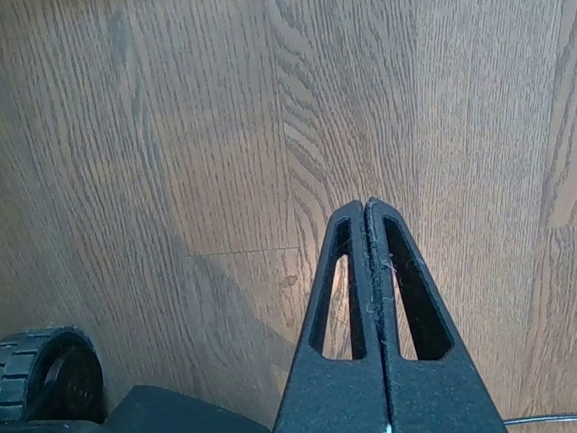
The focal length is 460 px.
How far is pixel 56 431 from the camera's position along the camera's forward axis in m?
0.372

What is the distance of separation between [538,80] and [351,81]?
0.170 m

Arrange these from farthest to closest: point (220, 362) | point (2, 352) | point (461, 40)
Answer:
1. point (220, 362)
2. point (2, 352)
3. point (461, 40)

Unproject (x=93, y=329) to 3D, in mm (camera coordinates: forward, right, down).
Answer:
(552, -228, 133)

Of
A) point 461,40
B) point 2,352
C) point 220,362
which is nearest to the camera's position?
point 461,40

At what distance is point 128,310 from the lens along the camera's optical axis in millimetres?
537

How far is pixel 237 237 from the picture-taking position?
1.604 feet

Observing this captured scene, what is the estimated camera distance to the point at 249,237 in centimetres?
48.8

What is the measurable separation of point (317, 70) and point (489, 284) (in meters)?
0.287

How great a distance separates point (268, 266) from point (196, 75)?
0.669 ft

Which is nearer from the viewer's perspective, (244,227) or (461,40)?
(461,40)

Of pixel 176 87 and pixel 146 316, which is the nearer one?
pixel 176 87

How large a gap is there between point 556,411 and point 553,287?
183 mm

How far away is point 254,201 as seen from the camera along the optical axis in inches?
18.58

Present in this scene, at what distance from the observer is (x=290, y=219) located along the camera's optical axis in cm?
47.5

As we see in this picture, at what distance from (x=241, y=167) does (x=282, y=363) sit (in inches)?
9.57

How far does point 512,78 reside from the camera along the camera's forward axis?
40.1 cm

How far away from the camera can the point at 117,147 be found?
46.6 cm

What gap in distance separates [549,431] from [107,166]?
1.999ft

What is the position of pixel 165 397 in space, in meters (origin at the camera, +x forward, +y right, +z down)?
(0.529, -0.140, 0.209)

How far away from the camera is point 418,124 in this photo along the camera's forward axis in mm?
425

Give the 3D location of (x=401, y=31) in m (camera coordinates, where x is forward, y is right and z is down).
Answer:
(0.398, 0.100, -0.162)
